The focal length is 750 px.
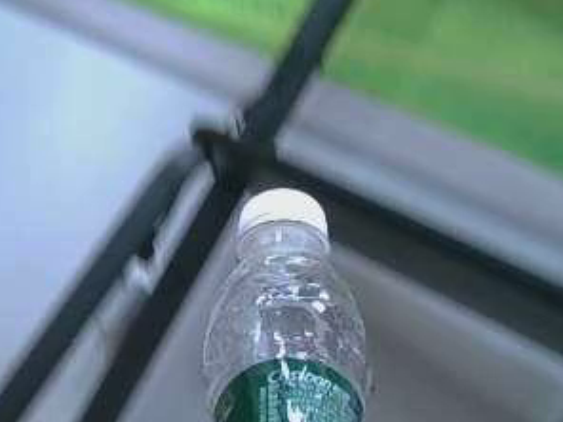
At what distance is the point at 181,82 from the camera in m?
1.144

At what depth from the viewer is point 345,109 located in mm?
1062

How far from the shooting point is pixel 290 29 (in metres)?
1.121

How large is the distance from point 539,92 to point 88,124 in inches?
25.68

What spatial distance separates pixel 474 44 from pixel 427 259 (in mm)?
426

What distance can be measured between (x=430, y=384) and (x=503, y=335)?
0.350 ft

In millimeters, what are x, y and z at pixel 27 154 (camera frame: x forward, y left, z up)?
(1185, 403, 87)

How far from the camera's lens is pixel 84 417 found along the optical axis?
89.8 centimetres

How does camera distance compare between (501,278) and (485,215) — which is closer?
(501,278)

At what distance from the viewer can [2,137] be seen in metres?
1.208

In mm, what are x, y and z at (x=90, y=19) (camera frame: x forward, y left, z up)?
(1225, 307, 302)

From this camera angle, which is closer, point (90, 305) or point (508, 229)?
point (90, 305)

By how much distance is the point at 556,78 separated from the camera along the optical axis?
99.5 cm

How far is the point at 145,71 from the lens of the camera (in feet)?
3.834

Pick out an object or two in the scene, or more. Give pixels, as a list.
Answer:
- bottle [284, 371]

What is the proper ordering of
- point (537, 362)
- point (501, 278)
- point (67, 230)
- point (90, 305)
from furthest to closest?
point (67, 230)
point (537, 362)
point (90, 305)
point (501, 278)

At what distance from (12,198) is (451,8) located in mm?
708

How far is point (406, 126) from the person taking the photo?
40.60 inches
